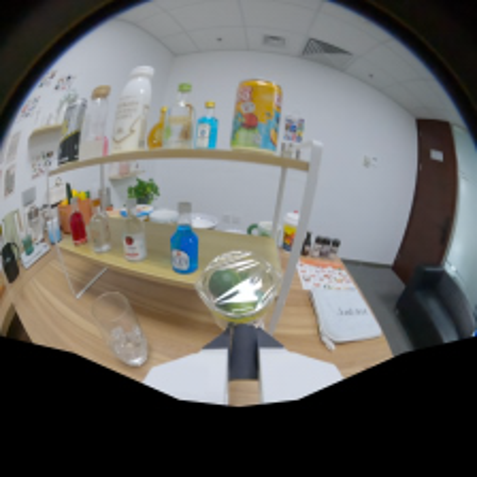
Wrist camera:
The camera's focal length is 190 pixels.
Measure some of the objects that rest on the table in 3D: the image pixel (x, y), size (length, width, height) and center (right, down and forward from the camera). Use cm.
clear drinking glass: [113, 316], [7.1, 6.6, 13.6], [-18.1, 15.7, 22.1] cm

